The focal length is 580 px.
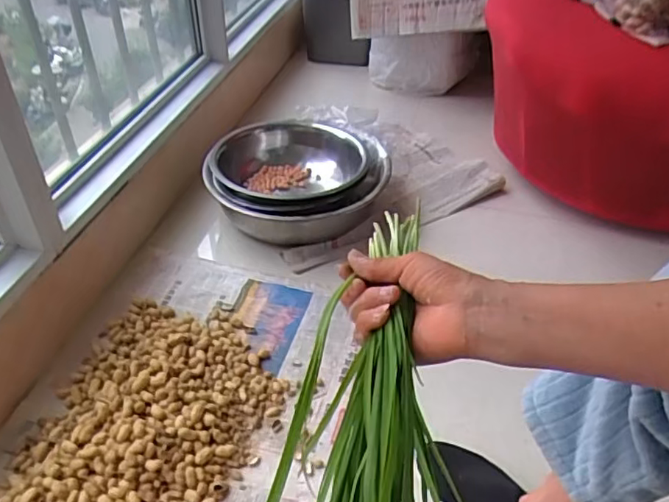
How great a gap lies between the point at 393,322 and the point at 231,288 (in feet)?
2.337

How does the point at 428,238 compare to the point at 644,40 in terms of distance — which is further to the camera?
the point at 428,238

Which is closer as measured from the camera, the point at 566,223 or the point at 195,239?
the point at 566,223

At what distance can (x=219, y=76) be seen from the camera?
149.2 cm

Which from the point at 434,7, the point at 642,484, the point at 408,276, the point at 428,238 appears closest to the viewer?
the point at 408,276

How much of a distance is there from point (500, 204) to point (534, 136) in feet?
0.526

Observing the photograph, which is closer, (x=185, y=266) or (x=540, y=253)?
(x=185, y=266)

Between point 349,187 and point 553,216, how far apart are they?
1.599 feet

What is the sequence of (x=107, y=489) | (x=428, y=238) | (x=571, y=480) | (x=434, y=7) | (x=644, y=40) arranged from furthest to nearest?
(x=434, y=7) → (x=428, y=238) → (x=644, y=40) → (x=107, y=489) → (x=571, y=480)

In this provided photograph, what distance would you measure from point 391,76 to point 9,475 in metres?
1.396

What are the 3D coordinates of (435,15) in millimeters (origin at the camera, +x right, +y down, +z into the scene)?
(271, -635, 1569)

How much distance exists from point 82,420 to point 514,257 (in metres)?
0.903

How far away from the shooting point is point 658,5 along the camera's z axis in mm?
973

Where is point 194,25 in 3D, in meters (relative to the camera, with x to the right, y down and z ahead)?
(-0.326, -0.526, 1.329)

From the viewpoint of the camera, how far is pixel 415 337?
1.316 feet

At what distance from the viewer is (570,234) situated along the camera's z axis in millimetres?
1259

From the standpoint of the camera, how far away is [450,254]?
1.252m

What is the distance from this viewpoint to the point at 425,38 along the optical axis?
1.597 meters

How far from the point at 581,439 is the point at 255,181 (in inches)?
34.49

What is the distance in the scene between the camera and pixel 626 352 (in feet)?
1.151

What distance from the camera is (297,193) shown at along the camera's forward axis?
123.2cm

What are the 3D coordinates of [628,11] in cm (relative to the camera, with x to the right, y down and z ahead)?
(50.3, -41.1, 101.2)

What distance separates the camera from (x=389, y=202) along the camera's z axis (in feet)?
4.217
